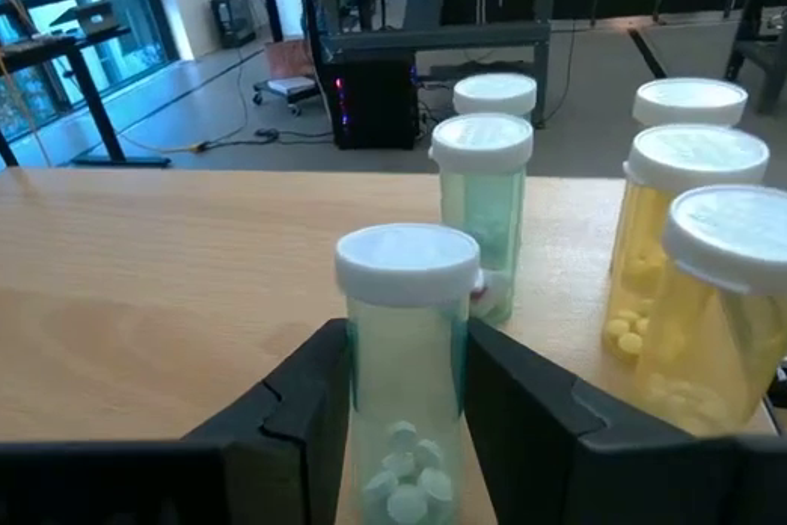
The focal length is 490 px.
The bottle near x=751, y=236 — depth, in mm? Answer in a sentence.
Along the camera's viewing axis, the bottle near x=751, y=236 is 79 millimeters out.
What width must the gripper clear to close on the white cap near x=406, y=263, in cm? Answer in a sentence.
The physical width of the white cap near x=406, y=263 comes out to 2.6 centimeters.
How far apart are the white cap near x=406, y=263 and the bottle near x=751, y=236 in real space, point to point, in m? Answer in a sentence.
The distance separating the white cap near x=406, y=263 and the bottle near x=751, y=236 is roughly 0.057 meters.
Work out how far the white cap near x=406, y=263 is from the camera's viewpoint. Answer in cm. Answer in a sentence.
From the viewpoint of this photo, the white cap near x=406, y=263 is 8.9 centimeters away.
